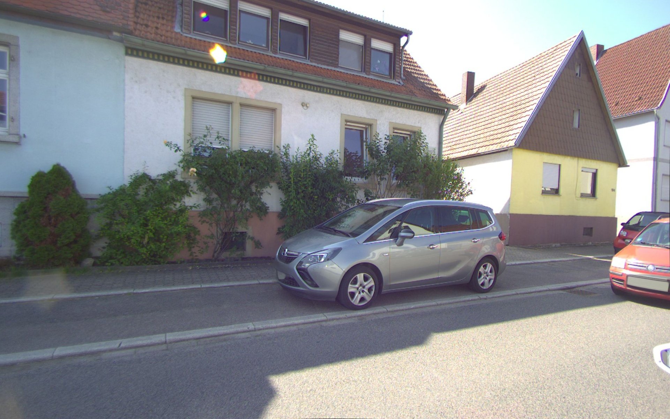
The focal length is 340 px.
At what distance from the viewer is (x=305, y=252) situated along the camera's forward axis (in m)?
5.04

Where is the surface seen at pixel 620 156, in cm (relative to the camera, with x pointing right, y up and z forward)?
(1556, 294, 1890)

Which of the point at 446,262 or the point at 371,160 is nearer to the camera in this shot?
the point at 446,262

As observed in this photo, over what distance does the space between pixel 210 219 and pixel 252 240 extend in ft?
3.54

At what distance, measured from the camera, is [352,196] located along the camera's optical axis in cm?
914

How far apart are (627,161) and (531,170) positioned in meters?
9.63

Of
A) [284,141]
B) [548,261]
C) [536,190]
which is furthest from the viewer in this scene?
[536,190]

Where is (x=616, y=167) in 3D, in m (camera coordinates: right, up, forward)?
(15.47, 2.36, 19.04)

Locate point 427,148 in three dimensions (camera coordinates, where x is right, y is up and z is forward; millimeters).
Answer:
(2900, 1978, 11067)

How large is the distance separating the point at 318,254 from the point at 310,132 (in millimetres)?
5013

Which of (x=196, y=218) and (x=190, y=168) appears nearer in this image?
(x=190, y=168)

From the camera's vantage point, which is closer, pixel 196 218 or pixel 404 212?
pixel 404 212

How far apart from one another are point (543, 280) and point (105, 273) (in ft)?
28.5

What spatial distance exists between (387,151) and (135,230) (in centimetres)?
608

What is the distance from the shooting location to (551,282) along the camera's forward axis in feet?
23.7

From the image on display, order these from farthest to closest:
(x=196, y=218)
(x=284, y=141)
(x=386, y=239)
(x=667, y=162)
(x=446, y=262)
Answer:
(x=667, y=162) → (x=284, y=141) → (x=196, y=218) → (x=446, y=262) → (x=386, y=239)

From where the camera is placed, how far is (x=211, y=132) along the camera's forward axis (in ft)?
27.1

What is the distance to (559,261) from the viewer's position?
9.89 meters

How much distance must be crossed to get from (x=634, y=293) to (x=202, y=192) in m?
9.06

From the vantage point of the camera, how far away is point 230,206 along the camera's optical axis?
802 centimetres

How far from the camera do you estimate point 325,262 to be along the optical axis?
16.0 ft

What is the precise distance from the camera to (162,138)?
765 cm

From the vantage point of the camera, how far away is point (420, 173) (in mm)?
10584
